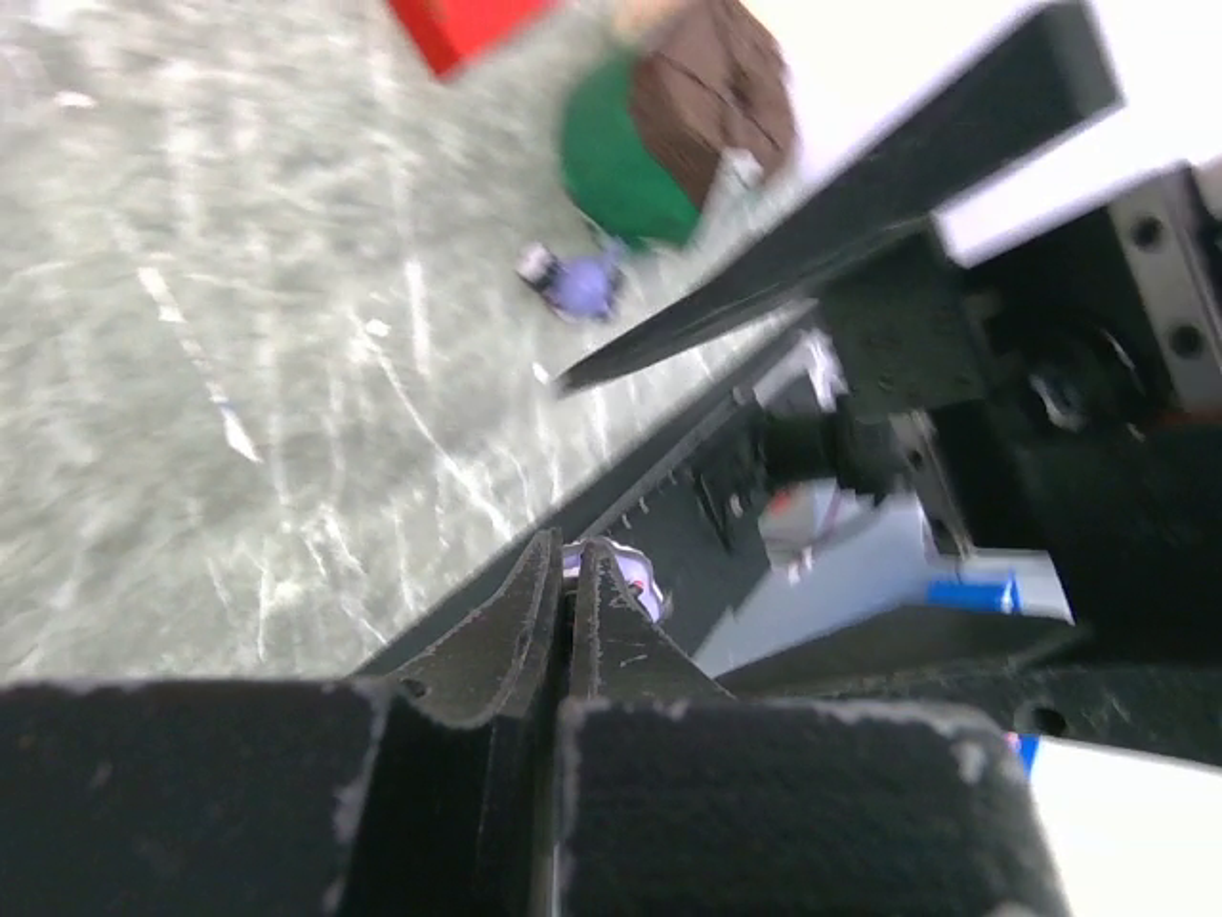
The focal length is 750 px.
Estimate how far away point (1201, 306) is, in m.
0.126
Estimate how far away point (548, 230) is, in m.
0.462
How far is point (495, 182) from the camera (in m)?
0.432
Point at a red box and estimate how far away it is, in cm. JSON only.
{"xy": [451, 29], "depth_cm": 38.8}
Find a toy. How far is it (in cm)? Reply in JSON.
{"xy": [579, 287], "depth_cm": 43.1}
